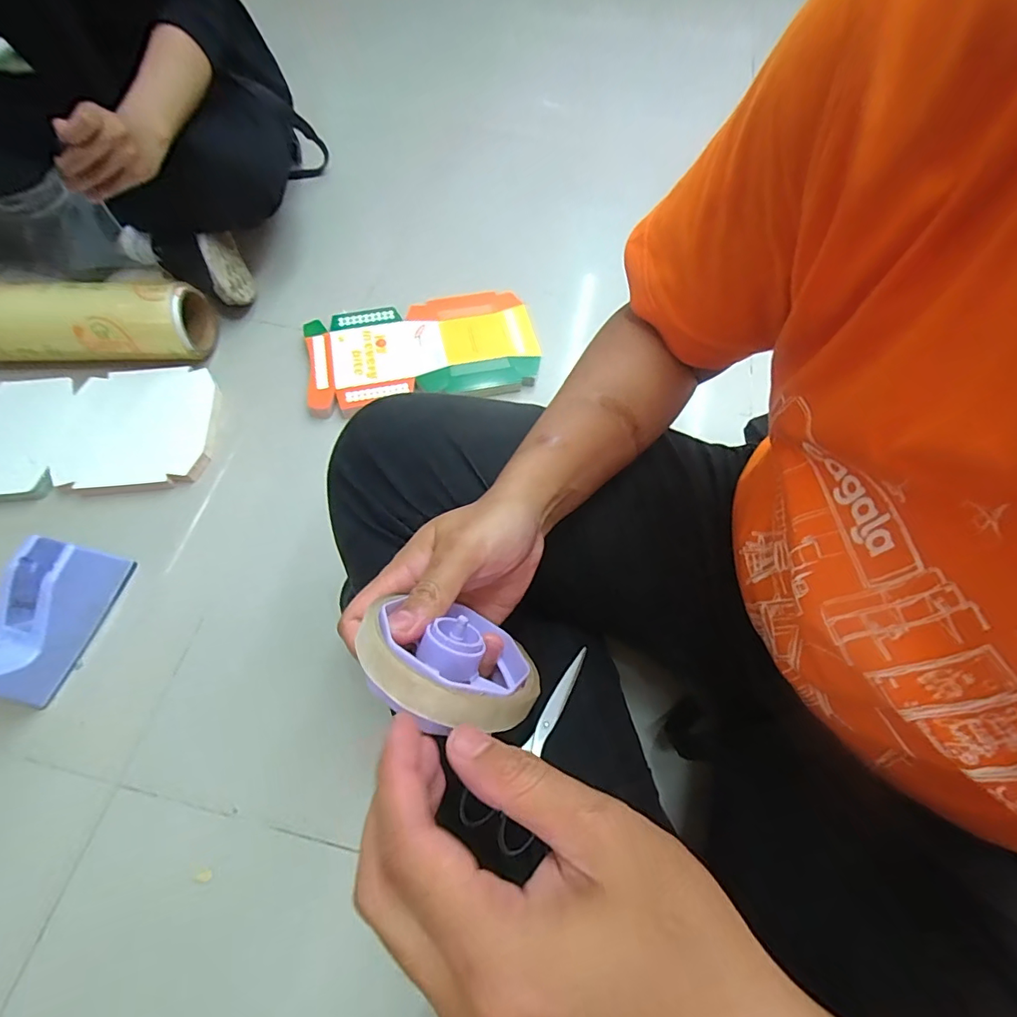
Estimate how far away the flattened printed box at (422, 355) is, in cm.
70.3
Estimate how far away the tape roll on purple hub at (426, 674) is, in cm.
22.4
